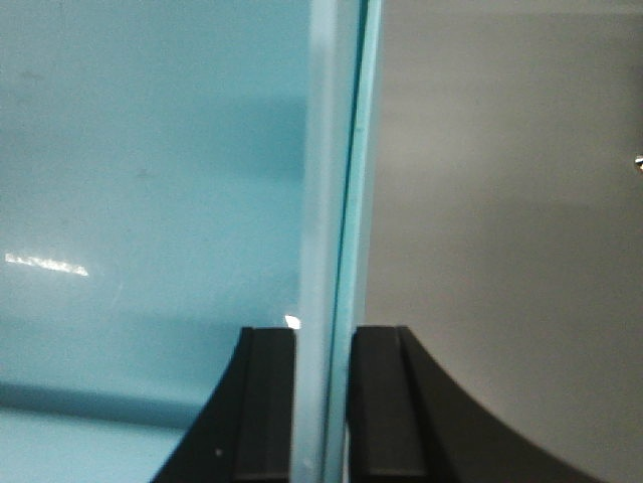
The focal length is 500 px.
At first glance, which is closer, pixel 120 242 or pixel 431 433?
pixel 431 433

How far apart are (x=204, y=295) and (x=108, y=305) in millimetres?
39

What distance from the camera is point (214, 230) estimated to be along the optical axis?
7.95 inches

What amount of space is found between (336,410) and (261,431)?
2.9 cm

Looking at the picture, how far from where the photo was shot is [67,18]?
0.204 metres

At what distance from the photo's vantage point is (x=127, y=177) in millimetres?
203

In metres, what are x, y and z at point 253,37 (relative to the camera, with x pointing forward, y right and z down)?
(0.205, -0.028, -0.077)

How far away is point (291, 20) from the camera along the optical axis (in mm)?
205

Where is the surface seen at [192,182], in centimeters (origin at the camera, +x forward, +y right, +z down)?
(20.2, -5.2, -1.7)

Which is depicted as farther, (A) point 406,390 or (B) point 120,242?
(B) point 120,242

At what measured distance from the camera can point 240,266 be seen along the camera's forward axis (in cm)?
20.1

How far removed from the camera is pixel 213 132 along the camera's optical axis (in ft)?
0.657

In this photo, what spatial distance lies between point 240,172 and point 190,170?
0.021 m

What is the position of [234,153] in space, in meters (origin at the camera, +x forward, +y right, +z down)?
(0.200, -0.035, -0.029)

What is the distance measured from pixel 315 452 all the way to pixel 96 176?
0.501ft

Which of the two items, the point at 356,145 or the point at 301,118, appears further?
the point at 301,118

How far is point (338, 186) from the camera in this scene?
0.102 metres

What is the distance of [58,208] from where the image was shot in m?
0.205

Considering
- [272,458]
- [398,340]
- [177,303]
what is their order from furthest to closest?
1. [177,303]
2. [398,340]
3. [272,458]

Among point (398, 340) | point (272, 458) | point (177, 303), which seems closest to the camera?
point (272, 458)

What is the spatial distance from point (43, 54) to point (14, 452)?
16.4 cm

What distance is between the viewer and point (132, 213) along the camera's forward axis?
203 mm
